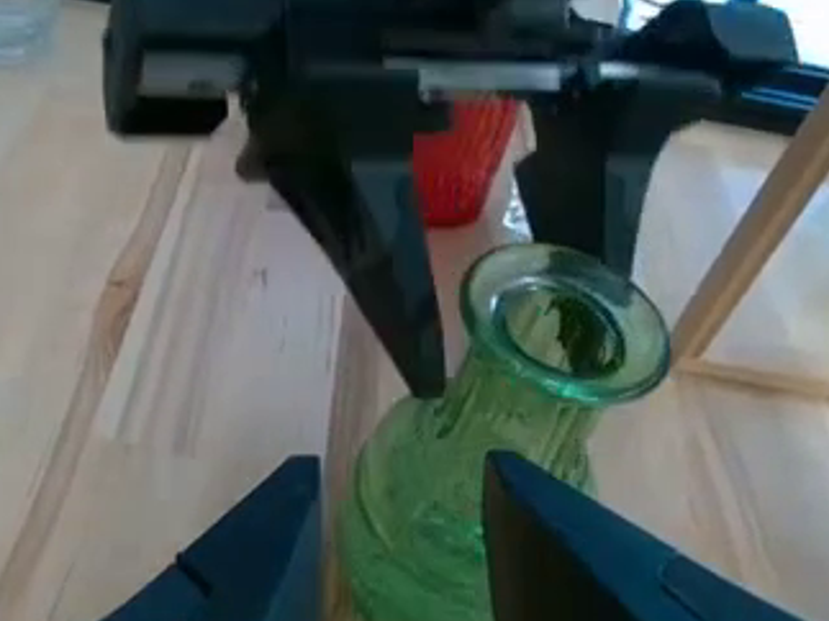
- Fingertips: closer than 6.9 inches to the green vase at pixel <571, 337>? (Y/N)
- Y
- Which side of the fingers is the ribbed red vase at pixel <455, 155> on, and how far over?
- Something like 2.0 inches right.
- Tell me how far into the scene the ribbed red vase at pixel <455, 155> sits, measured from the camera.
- 15.8 inches or so.
